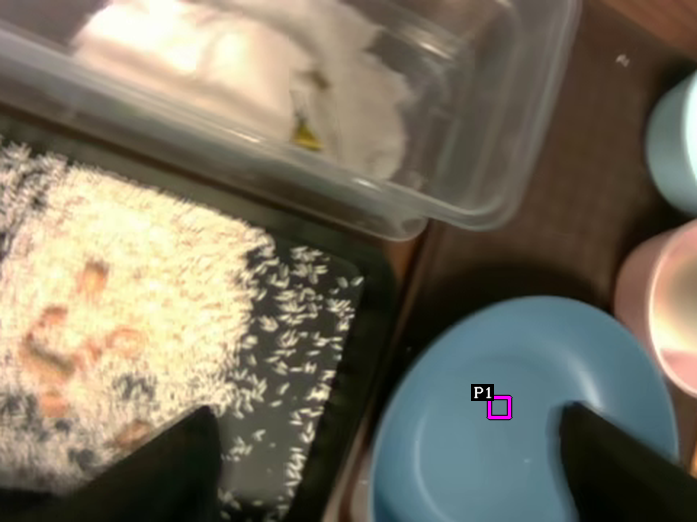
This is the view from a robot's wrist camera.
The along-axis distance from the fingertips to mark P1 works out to 166 millimetres.
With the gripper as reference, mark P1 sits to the right.
